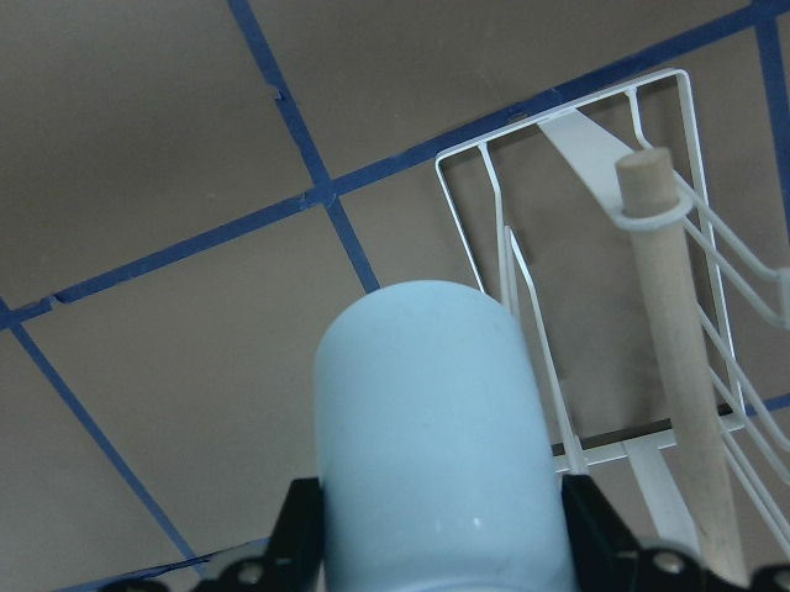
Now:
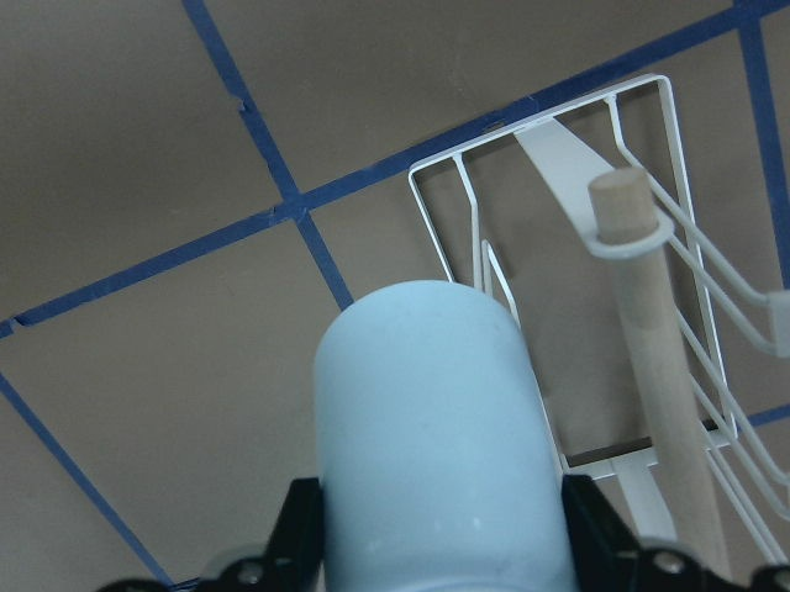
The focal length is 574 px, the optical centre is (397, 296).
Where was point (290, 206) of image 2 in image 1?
[321, 191]
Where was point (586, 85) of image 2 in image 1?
[608, 79]
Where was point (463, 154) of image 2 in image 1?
[488, 143]
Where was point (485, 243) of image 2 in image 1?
[507, 229]
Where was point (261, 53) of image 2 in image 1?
[297, 44]
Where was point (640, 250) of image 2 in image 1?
[661, 223]
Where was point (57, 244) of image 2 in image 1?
[97, 225]
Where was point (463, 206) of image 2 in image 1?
[487, 193]
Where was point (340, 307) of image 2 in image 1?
[365, 291]
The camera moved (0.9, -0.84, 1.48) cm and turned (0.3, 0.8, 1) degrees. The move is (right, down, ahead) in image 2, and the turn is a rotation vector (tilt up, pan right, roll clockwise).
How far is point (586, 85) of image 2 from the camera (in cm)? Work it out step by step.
In image 1: (608, 79)
Lens distortion: small
With the camera's turn undone = (608, 79) rotated by (-0.3, -0.8, -1) degrees = (595, 80)
Parallax in x = 595 - 586 = 9 px, too small to triangulate
Depth ≈ 28.3 cm
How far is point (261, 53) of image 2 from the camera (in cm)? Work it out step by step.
In image 1: (297, 44)
Lens distortion: small
With the camera's turn undone = (297, 44) rotated by (-0.3, -0.8, -1) degrees = (285, 49)
Parallax in x = 285 - 261 = 24 px
Pixels from centre = 285 - 397 = -112 px
Depth = (focal length * move right - pixels from centre * move ahead) / parallax = (574 * 0.9 - (-112) * 1.48) / 24 = (516.6 - (-165.76)) / 24 = 682.36 / 24 = 28.4 cm
